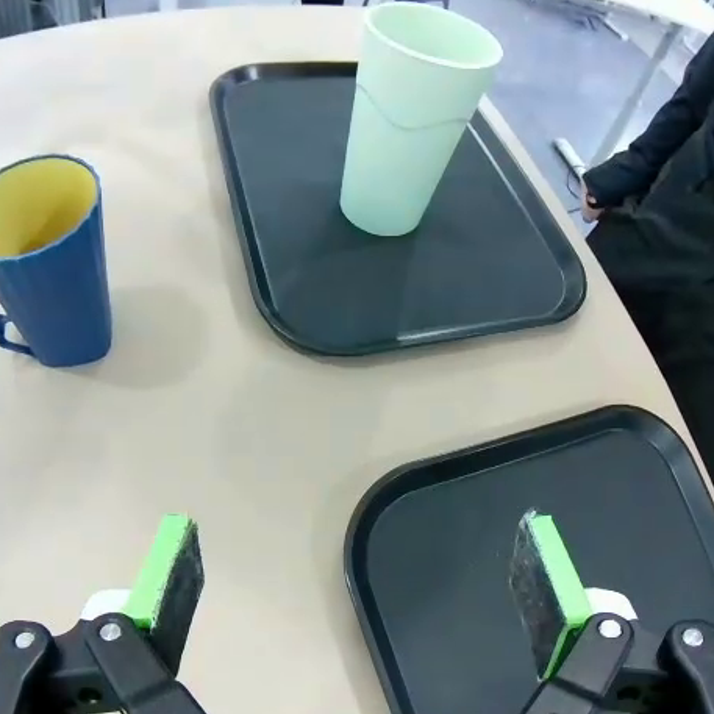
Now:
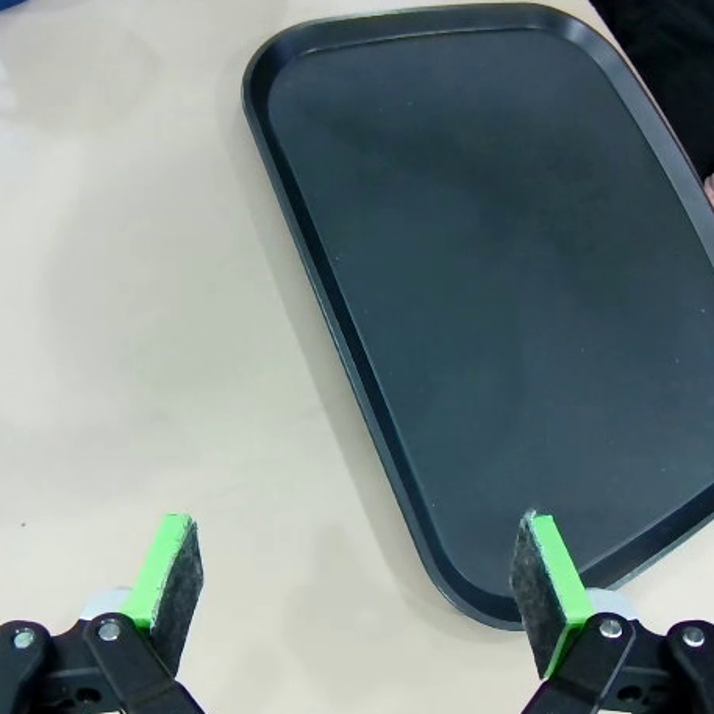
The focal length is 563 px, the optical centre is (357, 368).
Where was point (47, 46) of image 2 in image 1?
[124, 438]
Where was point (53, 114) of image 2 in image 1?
[140, 539]
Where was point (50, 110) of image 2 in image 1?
[135, 532]
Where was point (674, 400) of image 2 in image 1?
out of view
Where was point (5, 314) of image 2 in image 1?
out of view
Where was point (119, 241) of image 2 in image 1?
[222, 701]
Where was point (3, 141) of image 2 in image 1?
[86, 558]
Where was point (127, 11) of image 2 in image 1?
[210, 408]
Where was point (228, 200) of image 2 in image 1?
[327, 669]
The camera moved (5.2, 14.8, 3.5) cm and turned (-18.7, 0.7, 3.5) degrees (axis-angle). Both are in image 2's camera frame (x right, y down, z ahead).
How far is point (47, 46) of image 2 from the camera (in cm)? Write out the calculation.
Match in image 1: (124, 438)
Lens distortion: too large to triangulate
Estimated depth ≈ 27.0 cm
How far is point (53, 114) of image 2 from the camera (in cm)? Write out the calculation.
Match in image 1: (140, 539)
Lens distortion: too large to triangulate
Estimated depth ≈ 26.2 cm
